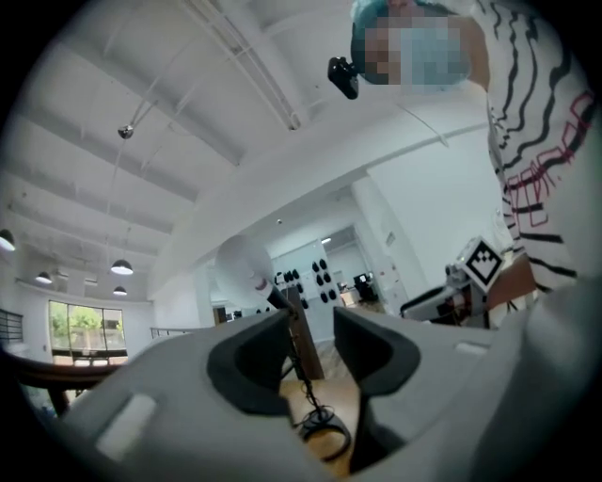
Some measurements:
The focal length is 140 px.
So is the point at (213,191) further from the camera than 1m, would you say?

yes

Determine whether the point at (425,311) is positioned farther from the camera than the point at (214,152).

no

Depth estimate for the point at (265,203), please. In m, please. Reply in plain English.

Estimated at 2.02m.

